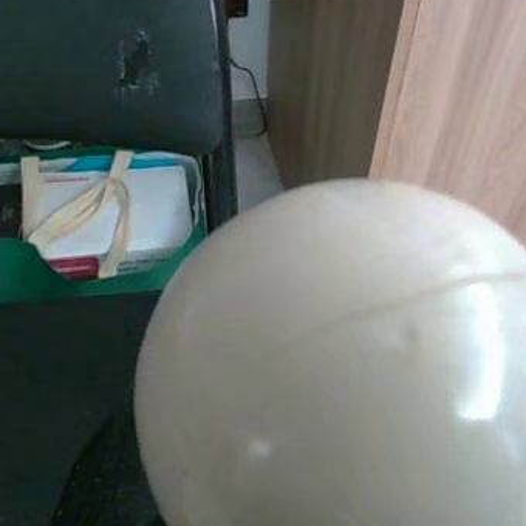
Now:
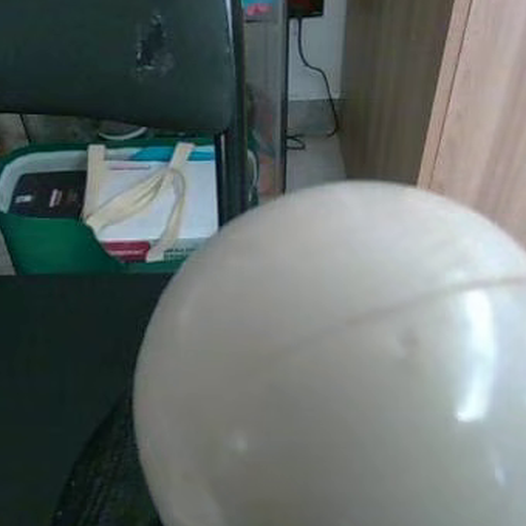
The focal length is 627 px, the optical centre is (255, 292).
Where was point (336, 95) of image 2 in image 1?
[264, 94]
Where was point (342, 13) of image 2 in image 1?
[267, 12]
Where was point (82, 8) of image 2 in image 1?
[59, 25]
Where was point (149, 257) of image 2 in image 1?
[101, 273]
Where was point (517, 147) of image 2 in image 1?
[459, 145]
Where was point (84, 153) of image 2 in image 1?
[16, 166]
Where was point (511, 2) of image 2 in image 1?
[455, 7]
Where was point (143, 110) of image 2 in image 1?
[127, 131]
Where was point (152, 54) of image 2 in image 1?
[136, 73]
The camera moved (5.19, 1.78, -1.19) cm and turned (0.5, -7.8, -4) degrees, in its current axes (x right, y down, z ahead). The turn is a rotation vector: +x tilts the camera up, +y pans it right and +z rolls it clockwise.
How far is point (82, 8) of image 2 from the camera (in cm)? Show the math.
In image 1: (59, 25)
Lens distortion: small
With the camera's turn undone = (59, 25) rotated by (-0.5, 7.8, 4) degrees = (168, 30)
Disparity in x = 168 - 82 = 86 px
Pixels from centre = 168 - 255 = -87 px
Depth = (focal length · move right - pixels from centre · move ahead) / disparity = (627 · 5.19 - (-87) · (-1.19)) / 86 = (3254.13 - 103.53) / 86 = 3150.6 / 86 = 36.6 cm
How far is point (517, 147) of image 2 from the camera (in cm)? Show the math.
In image 1: (459, 145)
Lens distortion: small
With the camera's turn undone = (459, 145) rotated by (-0.5, 7.8, 4) degrees = (568, 161)
Disparity in x = 568 - 517 = 51 px
Pixels from centre = 568 - 255 = 313 px
Depth = (focal length · move right - pixels from centre · move ahead) / disparity = (627 · 5.19 - 313 · (-1.19)) / 51 = (3254.13 - (-372.47)) / 51 = 3626.6 / 51 = 71.1 cm
